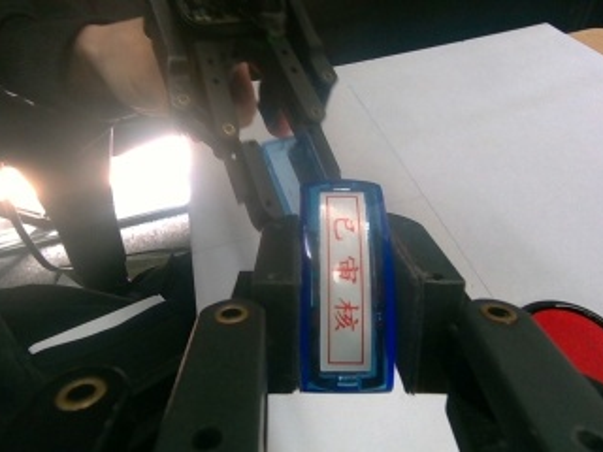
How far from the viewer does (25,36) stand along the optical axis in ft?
0.81

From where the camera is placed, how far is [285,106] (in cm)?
19.9

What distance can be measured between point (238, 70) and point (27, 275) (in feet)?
4.42

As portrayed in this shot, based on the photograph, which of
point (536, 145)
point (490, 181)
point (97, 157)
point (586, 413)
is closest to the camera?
point (586, 413)

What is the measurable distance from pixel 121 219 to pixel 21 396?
119.3 cm

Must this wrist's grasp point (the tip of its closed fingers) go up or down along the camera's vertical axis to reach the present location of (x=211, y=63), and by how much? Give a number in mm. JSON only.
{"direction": "up", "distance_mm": 78}

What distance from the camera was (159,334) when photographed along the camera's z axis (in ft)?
1.01

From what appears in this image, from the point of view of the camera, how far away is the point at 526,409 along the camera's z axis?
4.9cm

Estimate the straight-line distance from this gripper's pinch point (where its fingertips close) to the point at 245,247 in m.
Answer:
0.22

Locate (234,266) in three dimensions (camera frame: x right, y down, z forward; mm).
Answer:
(-52, 31, 317)

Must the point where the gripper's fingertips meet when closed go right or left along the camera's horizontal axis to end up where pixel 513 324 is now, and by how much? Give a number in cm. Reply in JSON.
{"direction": "right", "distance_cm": 2.5}

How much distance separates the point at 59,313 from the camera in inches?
12.95

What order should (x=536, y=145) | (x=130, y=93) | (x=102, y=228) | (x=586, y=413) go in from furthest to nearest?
(x=102, y=228) → (x=536, y=145) → (x=130, y=93) → (x=586, y=413)

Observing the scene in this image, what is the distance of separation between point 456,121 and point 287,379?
15.63 inches

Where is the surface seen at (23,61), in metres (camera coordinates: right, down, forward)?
(-0.173, -0.103, 0.253)

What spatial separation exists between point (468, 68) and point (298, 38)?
13.93 inches

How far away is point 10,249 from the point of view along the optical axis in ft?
4.37

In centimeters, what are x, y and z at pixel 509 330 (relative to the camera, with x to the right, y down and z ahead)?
(3.3, 1.7, 6.5)

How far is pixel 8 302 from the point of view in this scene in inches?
13.13

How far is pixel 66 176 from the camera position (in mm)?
404

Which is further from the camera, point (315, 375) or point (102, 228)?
point (102, 228)

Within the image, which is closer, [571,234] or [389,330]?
[389,330]

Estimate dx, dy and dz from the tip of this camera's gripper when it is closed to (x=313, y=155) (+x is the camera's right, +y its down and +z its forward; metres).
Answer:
(-0.004, -0.038, 0.073)

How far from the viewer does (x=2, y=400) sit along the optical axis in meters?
0.25

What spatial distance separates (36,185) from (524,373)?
46.0 centimetres

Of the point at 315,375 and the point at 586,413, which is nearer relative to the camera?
the point at 586,413

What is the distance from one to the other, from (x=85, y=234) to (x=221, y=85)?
36.6 cm
